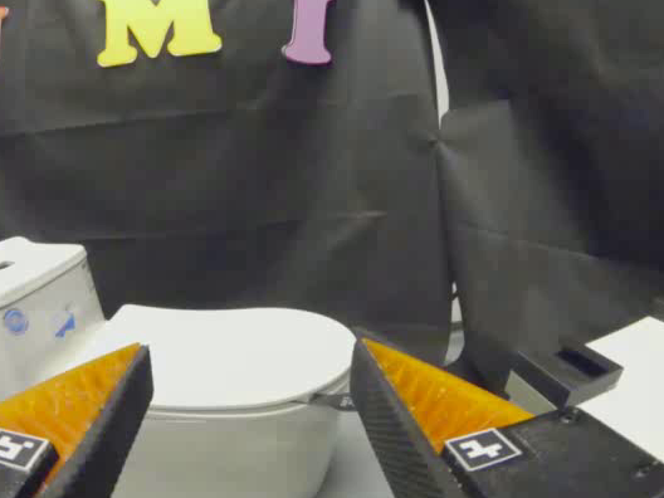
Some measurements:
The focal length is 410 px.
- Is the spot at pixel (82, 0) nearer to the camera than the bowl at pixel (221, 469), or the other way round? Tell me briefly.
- The bowl at pixel (221, 469), I think.
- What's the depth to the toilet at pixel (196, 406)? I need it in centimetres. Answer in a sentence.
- The camera is 43.9 centimetres from the toilet at pixel (196, 406).
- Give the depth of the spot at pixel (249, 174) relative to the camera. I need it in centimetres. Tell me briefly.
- Roughly 116.1 centimetres from the viewpoint.
